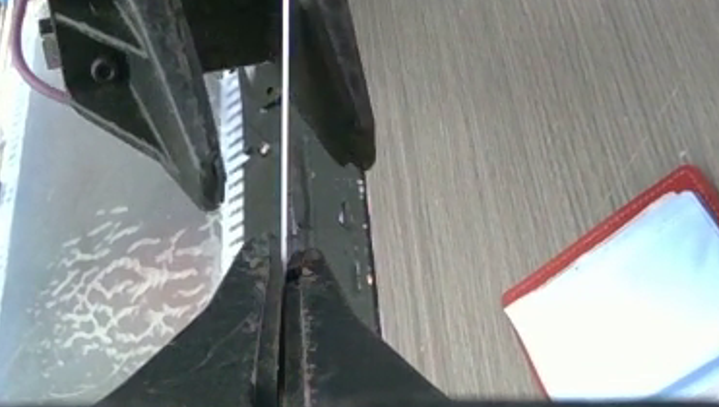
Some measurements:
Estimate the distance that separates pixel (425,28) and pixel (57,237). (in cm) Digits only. 42.4
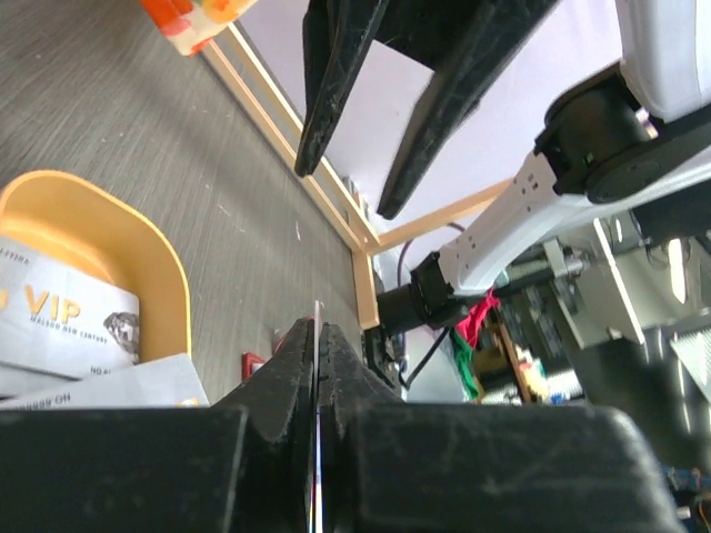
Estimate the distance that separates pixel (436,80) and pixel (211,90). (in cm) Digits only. 38.7
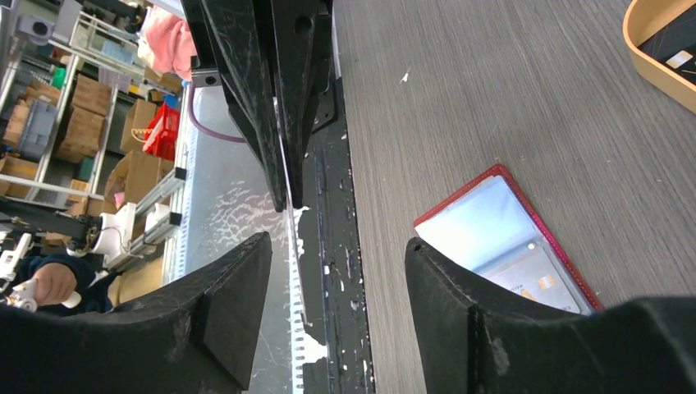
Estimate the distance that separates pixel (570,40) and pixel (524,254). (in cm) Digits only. 19.3
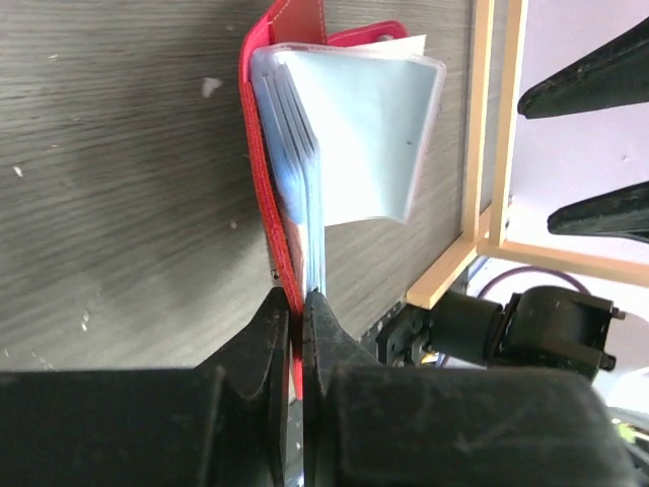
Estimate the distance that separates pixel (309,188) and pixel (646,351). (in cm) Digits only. 34.2
